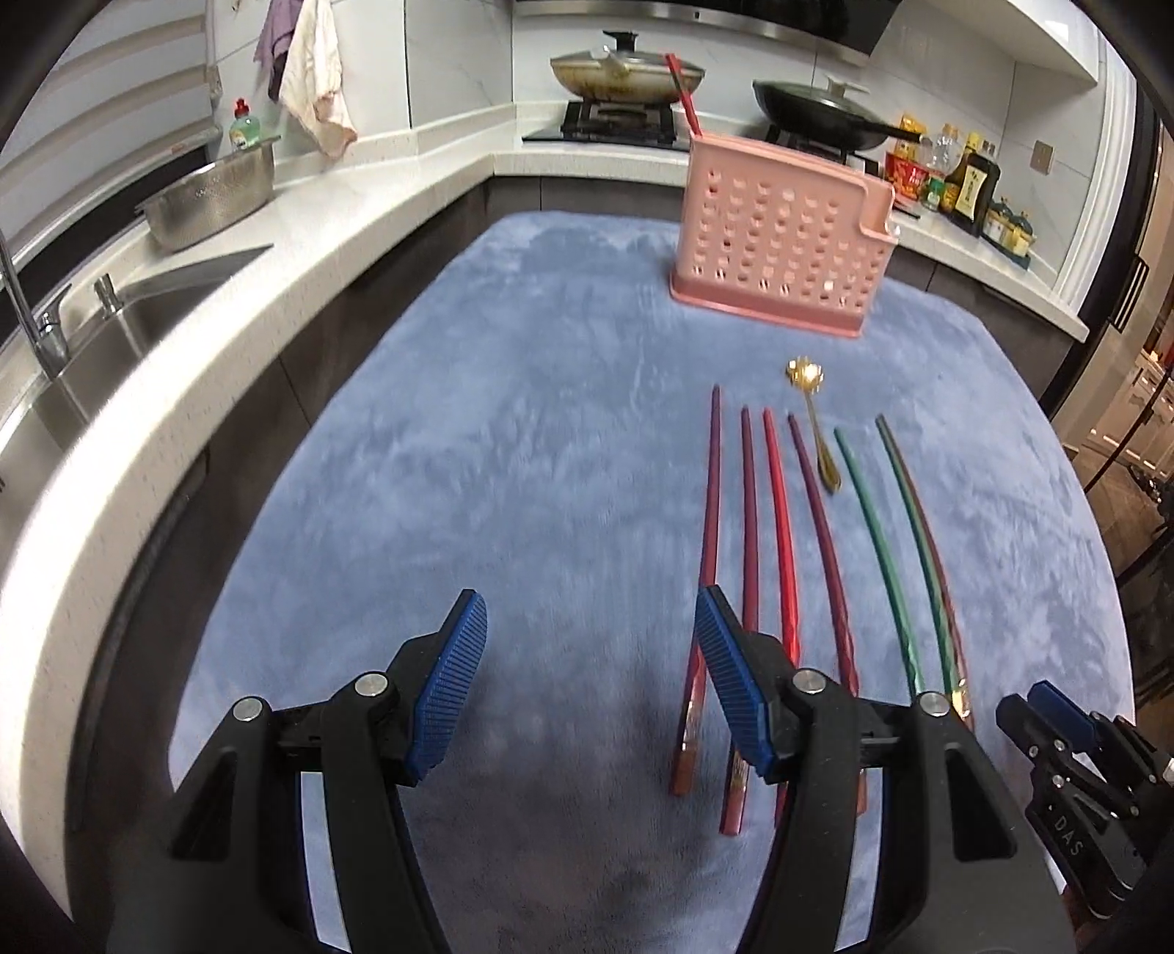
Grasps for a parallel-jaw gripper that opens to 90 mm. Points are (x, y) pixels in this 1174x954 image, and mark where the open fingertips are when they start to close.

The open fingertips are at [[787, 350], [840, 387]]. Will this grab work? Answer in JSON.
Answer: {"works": false, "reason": "slips"}

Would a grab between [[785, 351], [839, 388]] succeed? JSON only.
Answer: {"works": false, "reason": "slips"}

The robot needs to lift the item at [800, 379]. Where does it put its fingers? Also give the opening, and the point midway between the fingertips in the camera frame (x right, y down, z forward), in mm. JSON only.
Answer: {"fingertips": [[773, 363], [831, 392]], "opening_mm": 49, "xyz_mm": [159, -73, 302]}

